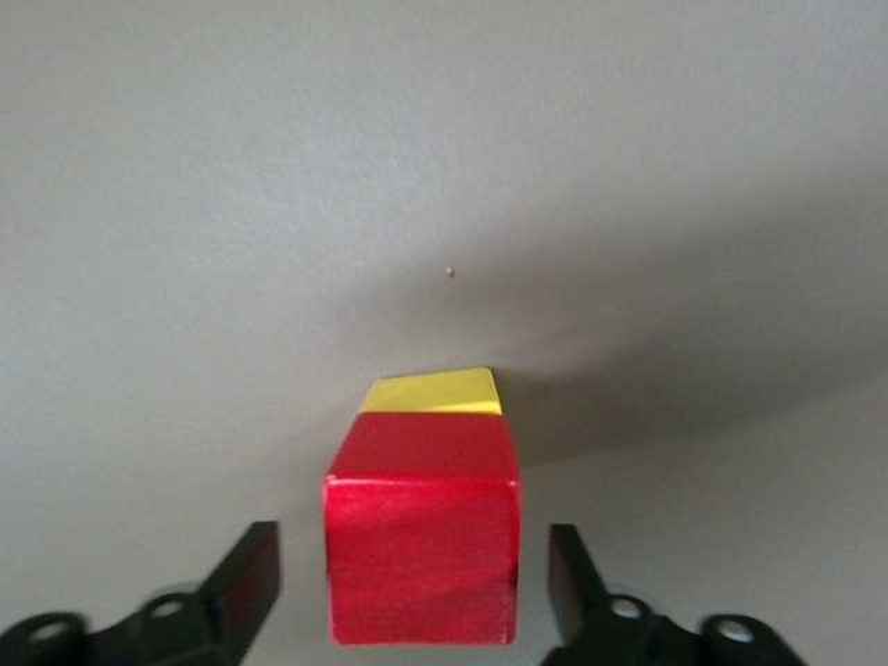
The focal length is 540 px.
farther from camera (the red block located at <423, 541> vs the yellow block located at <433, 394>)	the yellow block
